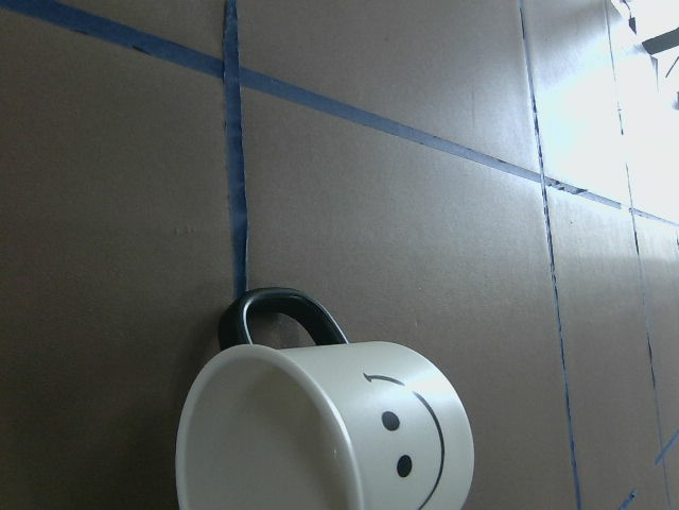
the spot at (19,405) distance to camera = 0.16 m
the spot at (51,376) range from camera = 0.17 m
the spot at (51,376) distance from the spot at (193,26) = 0.16 m
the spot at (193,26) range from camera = 0.23 m
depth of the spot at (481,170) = 0.43 m
